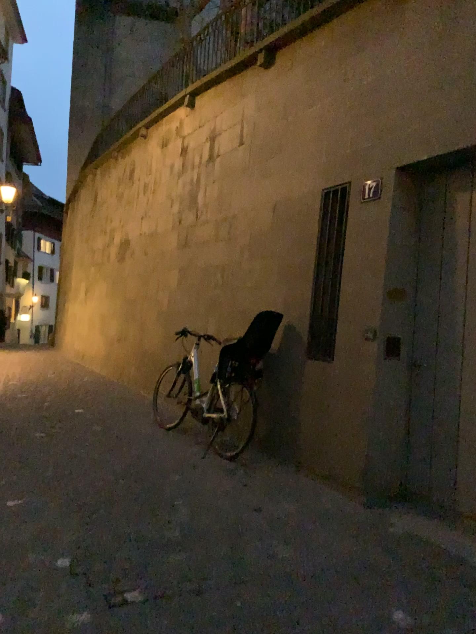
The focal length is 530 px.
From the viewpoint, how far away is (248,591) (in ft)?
8.12

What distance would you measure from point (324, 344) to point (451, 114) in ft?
6.31

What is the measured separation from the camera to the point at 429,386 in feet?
11.9

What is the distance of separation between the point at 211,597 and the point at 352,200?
2895mm

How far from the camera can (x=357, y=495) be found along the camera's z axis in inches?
147

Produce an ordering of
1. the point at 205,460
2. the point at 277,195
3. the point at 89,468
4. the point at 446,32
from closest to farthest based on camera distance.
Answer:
the point at 446,32 < the point at 89,468 < the point at 205,460 < the point at 277,195

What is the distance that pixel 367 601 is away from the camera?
242 centimetres

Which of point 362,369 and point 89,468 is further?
point 89,468

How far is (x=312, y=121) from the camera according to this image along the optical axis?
463 centimetres

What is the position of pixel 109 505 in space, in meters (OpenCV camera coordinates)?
(-0.83, 1.27, 3.44)

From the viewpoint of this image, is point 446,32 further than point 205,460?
No

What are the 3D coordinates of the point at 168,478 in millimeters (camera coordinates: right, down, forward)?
(-518, 1271, 3994)

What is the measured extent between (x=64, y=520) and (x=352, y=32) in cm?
416

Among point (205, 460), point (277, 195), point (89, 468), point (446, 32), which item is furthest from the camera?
point (277, 195)

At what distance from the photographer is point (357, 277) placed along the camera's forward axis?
3941mm

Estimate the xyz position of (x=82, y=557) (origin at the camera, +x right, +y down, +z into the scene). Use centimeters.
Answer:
(-81, 128, 274)

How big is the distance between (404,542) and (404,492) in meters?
0.75

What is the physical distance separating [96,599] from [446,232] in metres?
2.99

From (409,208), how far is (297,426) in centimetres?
200

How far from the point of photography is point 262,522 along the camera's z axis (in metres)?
3.27

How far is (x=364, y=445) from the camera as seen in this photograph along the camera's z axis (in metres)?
3.71

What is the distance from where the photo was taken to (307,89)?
15.7 ft
